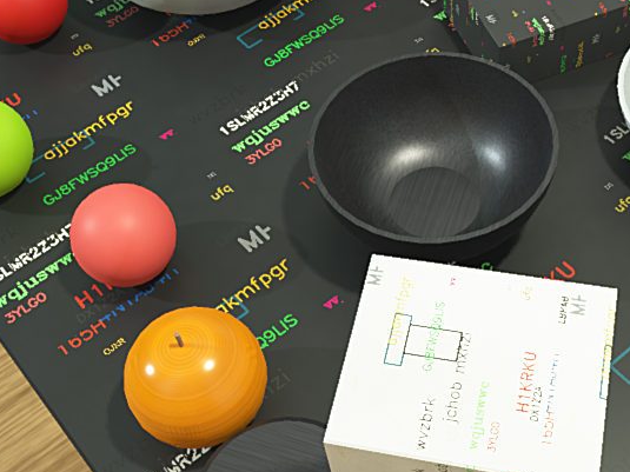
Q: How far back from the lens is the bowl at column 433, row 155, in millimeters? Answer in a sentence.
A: The bowl at column 433, row 155 sits 599mm from the camera.
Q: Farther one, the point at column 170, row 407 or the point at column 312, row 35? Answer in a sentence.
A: Comparing the point at column 170, row 407 with the point at column 312, row 35, the object at greater depth is the point at column 312, row 35.
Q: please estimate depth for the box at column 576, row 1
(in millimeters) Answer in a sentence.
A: The range from the camera to the box at column 576, row 1 is 610mm.
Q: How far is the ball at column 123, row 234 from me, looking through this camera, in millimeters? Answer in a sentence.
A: In camera coordinates, the ball at column 123, row 234 has a depth of 534mm.
